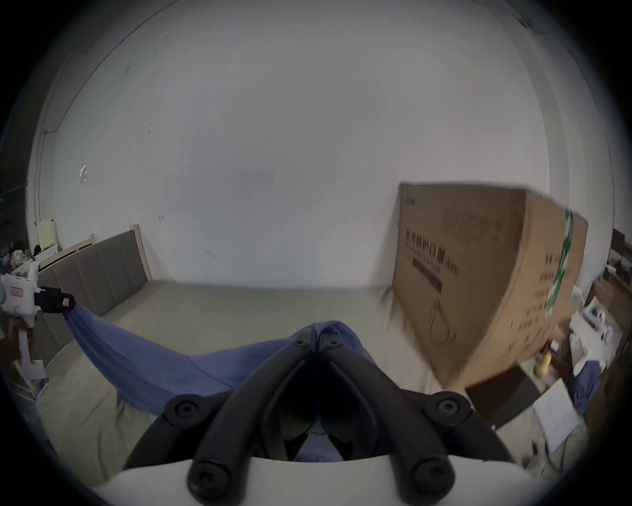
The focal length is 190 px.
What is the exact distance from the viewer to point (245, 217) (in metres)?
0.810

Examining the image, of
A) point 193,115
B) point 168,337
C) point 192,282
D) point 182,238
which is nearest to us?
point 168,337

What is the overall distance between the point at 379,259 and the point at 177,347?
896 mm

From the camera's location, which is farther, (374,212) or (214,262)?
(214,262)

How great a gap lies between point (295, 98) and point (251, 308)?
2.973 ft

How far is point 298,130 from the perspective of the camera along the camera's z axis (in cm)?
67.5

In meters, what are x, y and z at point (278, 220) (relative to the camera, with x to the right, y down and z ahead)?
(-0.162, -0.145, 0.808)

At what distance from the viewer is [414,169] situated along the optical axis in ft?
2.279

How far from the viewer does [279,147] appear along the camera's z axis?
0.702 meters

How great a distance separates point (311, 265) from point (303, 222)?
0.666ft

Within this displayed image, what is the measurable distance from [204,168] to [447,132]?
116.7 cm

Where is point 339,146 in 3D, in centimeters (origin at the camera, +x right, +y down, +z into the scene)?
(9.8, -44.0, 69.0)

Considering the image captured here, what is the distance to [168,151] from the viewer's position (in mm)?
702

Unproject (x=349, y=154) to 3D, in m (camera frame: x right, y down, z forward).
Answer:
(0.141, -0.406, 0.699)

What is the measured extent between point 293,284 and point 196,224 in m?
0.592

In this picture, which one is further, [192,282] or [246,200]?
[192,282]

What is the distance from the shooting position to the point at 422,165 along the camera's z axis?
0.685m

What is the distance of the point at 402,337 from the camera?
53.1 cm

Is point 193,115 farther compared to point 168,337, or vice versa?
point 193,115

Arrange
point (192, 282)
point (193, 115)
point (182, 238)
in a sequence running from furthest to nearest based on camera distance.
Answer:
1. point (192, 282)
2. point (182, 238)
3. point (193, 115)

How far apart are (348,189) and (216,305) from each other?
2.475ft

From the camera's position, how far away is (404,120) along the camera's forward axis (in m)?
0.620

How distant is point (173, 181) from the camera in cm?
75.9
